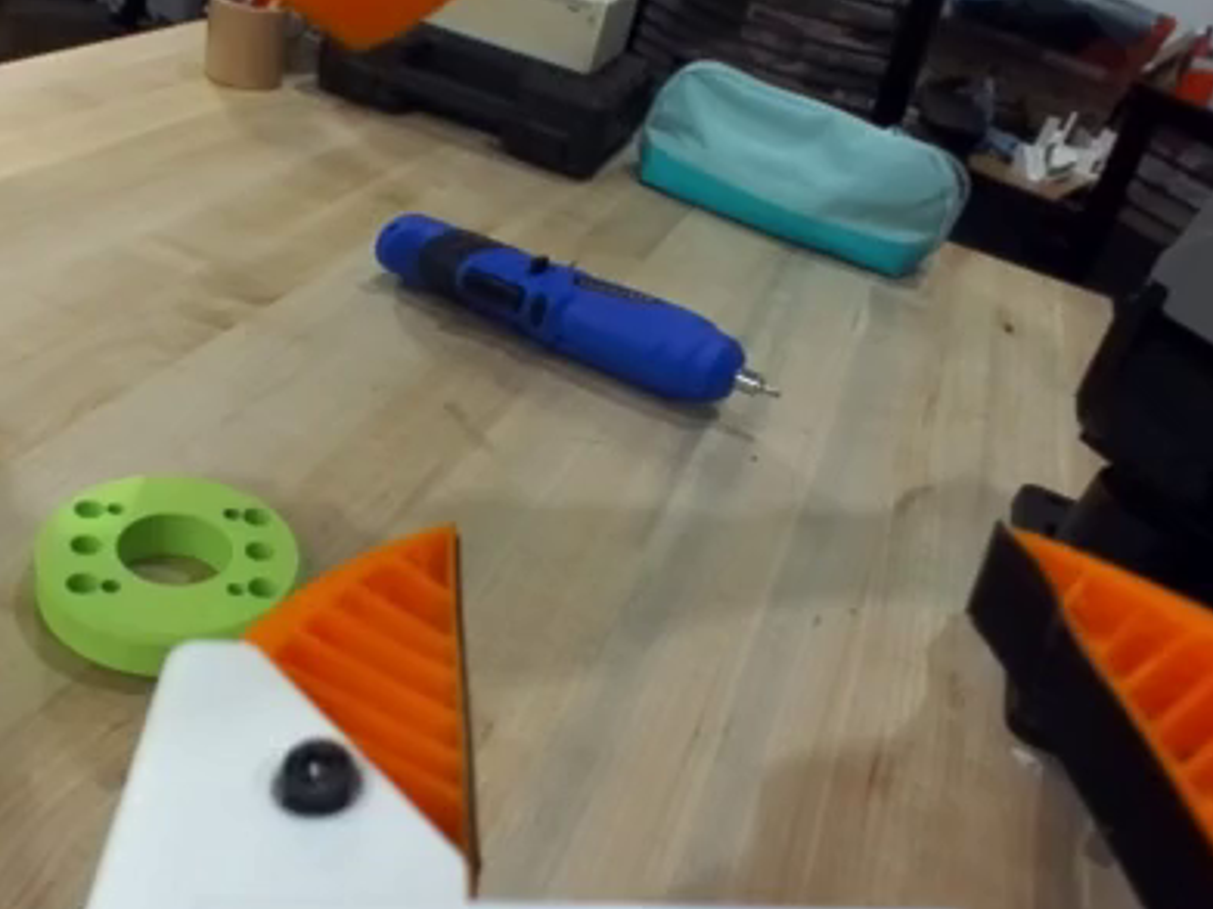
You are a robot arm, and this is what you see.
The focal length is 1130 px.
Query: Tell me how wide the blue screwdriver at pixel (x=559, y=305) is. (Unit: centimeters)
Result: Approximately 4.3 centimeters
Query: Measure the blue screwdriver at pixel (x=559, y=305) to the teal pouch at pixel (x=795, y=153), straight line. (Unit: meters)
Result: Approximately 0.338 meters
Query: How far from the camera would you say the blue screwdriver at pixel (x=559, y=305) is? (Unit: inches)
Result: Approximately 22.7 inches
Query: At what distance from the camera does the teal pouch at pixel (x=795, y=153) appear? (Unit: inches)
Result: Approximately 32.0 inches
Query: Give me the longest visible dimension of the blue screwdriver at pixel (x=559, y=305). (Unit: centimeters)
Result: Approximately 22.6 centimeters
